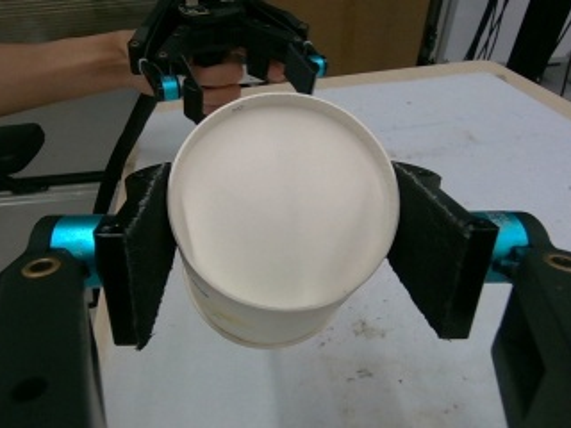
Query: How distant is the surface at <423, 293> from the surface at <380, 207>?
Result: 2.3 cm
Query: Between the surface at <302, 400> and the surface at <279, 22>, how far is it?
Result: 25.9 cm
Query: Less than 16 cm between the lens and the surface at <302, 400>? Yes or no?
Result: No
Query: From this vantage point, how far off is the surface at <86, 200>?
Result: 148.4 cm
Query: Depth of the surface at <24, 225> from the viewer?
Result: 137.5 cm
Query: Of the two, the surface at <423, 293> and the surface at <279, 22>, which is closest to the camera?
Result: The surface at <423, 293>
